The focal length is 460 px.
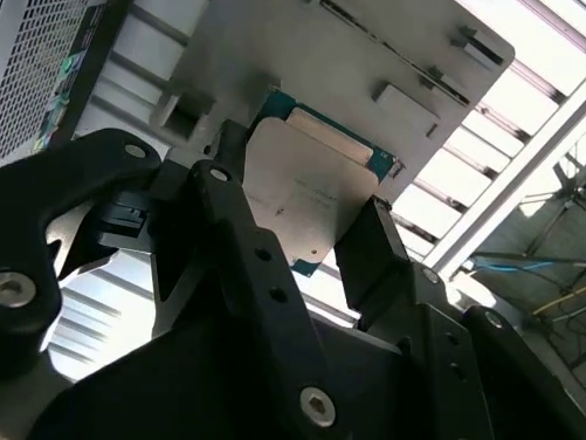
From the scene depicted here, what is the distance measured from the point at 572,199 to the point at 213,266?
4.922 feet

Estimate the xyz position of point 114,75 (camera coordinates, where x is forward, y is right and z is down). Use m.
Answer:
(0.355, -0.142, -0.114)

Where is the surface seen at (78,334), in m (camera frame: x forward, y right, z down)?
(0.482, -0.227, 0.121)

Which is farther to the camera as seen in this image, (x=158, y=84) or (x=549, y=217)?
(x=549, y=217)

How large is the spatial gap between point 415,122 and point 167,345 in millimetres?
333

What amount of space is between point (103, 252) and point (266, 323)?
0.160 feet

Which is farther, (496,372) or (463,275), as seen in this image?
(463,275)

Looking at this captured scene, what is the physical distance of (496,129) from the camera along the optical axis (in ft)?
1.29

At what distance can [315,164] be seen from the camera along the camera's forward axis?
139mm

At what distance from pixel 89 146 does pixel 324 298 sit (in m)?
0.40

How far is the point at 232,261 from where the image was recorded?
3.22 inches

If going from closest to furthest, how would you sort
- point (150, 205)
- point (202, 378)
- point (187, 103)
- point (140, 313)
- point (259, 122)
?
point (202, 378) < point (150, 205) < point (259, 122) < point (187, 103) < point (140, 313)

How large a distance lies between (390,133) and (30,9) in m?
0.26

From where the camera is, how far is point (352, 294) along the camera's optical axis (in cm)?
13.7

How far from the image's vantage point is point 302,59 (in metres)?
0.35

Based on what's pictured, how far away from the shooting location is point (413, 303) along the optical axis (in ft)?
0.35

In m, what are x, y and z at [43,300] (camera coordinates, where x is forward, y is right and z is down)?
(0.061, -0.034, 0.011)

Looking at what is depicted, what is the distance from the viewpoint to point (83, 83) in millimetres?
338

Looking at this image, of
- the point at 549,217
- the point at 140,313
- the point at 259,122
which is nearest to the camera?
the point at 259,122

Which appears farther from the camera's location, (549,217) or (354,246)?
(549,217)

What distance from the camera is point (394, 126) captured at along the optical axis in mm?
371

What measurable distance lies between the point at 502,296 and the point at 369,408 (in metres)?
1.59

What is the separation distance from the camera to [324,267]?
1.479ft
